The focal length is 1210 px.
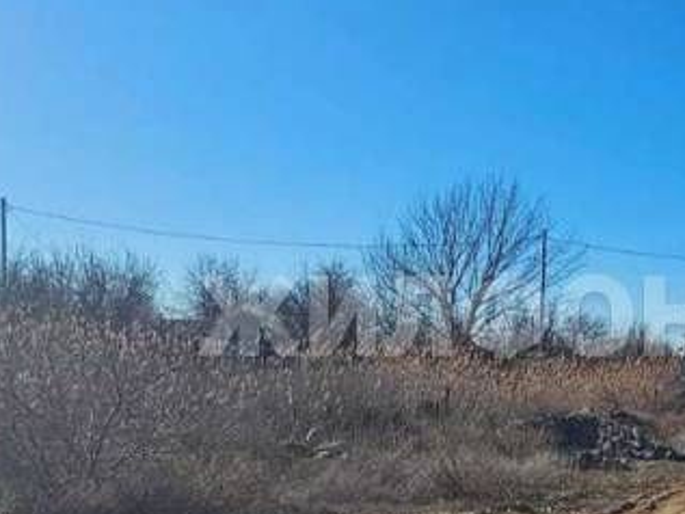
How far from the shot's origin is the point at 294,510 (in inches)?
320

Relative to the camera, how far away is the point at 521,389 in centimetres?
2018

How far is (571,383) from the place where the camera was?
77.1 ft

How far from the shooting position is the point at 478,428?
15282 millimetres

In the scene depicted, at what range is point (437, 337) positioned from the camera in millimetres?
35192

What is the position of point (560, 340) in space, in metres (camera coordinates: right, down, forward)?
(7.41, 2.82, 39.62)

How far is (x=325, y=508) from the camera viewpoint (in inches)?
357

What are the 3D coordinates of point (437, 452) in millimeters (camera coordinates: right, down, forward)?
(1005, 1995, 12109)

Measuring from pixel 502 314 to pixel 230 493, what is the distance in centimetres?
3209

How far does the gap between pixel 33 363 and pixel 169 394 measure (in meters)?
1.02

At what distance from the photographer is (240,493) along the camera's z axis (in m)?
8.12

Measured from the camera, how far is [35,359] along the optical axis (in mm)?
9426

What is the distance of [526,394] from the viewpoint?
786 inches

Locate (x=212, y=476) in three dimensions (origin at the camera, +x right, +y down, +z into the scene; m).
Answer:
(-0.84, 1.51, 8.34)
